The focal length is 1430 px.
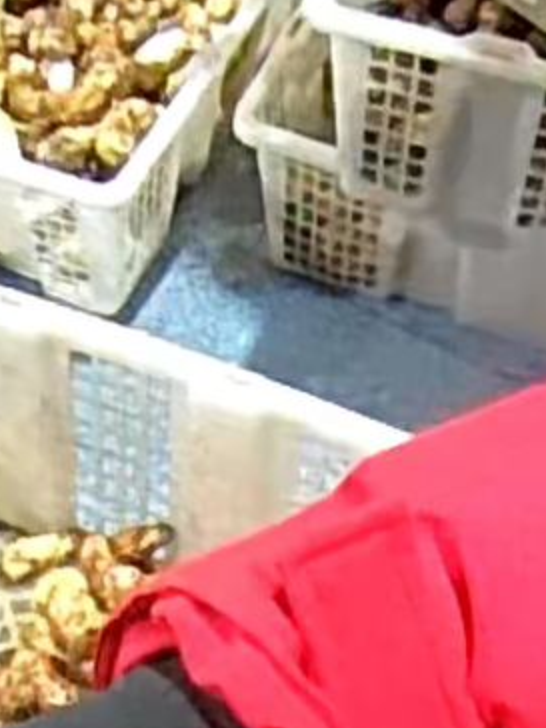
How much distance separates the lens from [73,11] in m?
1.159

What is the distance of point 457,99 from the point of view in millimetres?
830

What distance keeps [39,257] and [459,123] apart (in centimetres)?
36.9

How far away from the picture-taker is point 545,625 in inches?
12.70

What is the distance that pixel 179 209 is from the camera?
1.102m

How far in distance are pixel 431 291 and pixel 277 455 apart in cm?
43.5

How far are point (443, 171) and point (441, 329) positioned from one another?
0.189 m

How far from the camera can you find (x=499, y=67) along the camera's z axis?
31.18 inches

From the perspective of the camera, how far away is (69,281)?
3.572ft

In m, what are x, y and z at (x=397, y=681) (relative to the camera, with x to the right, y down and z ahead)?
(0.027, 0.069, 0.310)

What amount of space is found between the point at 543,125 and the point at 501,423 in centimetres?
48.1

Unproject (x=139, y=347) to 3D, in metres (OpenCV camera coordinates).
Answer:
(-0.062, -0.008, 0.659)

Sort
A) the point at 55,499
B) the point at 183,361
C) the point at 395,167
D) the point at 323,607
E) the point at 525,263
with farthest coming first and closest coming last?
the point at 525,263, the point at 395,167, the point at 55,499, the point at 183,361, the point at 323,607

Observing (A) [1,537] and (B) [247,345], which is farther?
(B) [247,345]

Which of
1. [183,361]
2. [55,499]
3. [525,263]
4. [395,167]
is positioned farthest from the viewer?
[525,263]

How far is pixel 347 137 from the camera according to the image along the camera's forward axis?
89.3cm

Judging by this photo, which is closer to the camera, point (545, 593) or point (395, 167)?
point (545, 593)

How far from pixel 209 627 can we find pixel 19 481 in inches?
18.44

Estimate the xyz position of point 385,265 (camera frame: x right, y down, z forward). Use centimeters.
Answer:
(8.1, -7.2, 105.2)

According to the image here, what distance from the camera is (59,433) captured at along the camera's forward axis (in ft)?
2.358

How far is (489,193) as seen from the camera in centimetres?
90.1

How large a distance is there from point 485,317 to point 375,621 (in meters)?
0.743

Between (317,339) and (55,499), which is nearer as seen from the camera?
(55,499)
